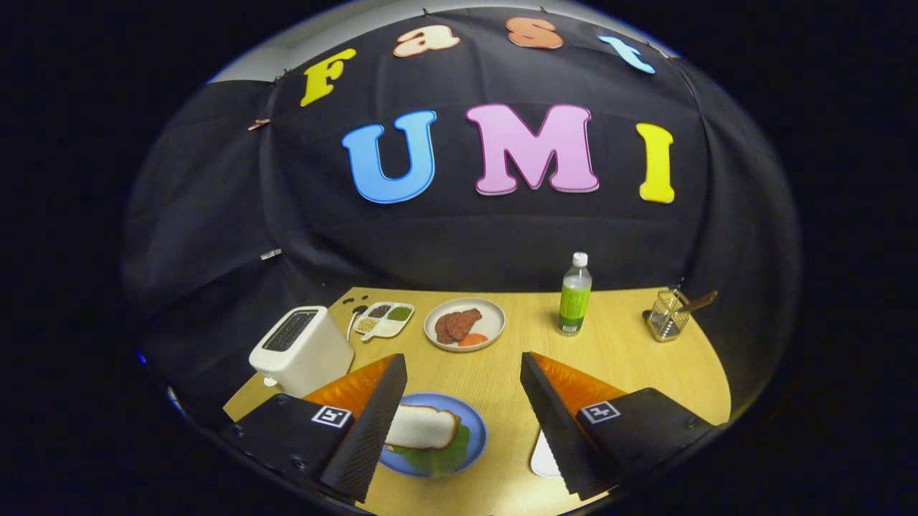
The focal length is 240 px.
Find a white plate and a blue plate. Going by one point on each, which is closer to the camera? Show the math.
White plate: at (489, 325), depth ≈ 56.0 cm
Blue plate: at (441, 402), depth ≈ 34.3 cm
Depths: 34.3 < 56.0
Closer to the camera: blue plate
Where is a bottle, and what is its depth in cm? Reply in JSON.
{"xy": [578, 280], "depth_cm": 43.4}
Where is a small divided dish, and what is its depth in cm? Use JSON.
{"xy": [384, 319], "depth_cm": 62.4}
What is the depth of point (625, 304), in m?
0.545
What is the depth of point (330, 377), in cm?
36.3
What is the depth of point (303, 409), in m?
0.061
